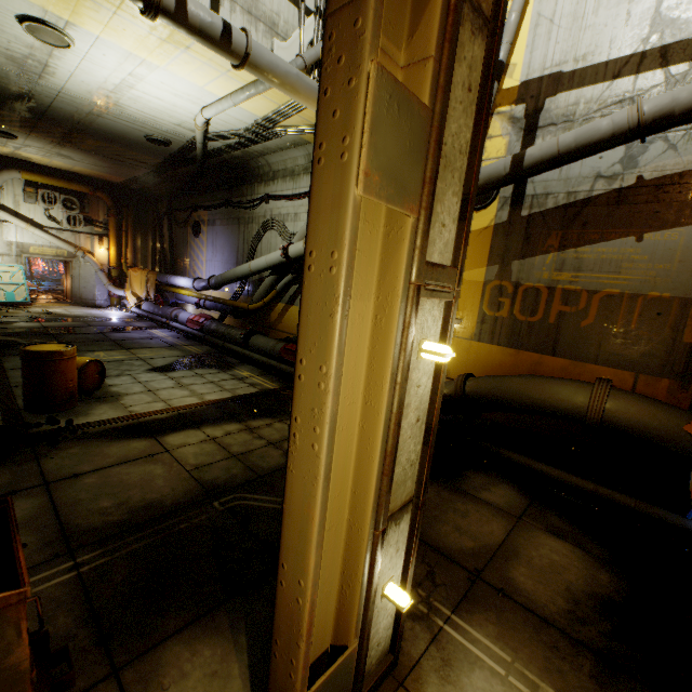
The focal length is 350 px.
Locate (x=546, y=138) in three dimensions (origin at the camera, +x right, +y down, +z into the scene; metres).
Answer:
(4.03, -4.16, 6.96)

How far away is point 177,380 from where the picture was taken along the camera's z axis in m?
9.06

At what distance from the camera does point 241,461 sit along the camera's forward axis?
18.1ft

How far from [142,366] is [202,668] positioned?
8.92 meters

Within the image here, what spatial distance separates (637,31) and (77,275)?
2476cm

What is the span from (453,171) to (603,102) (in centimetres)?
685

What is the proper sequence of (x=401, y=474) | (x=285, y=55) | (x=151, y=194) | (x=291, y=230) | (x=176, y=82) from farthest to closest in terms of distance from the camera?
(x=151, y=194)
(x=291, y=230)
(x=176, y=82)
(x=285, y=55)
(x=401, y=474)

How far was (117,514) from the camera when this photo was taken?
4.09 metres

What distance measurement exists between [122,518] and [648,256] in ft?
29.1

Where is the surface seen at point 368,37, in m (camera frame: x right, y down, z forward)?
(0.08, -1.12, 1.25)

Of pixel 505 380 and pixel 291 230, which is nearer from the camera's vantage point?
pixel 505 380

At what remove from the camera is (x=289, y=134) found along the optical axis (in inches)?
400

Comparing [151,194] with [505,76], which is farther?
[151,194]

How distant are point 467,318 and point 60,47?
10469 millimetres

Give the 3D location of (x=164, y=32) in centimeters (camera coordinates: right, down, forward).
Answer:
(-338, -584, 646)

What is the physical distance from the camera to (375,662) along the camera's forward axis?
8.57 feet

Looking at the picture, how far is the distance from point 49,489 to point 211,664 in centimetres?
330

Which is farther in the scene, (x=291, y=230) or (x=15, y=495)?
(x=291, y=230)

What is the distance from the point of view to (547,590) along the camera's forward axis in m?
3.68

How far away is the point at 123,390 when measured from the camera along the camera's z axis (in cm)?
791

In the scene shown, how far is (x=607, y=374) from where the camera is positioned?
21.4 feet

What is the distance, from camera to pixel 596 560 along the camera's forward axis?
421 cm

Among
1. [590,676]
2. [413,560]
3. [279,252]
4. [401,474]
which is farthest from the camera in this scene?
[279,252]
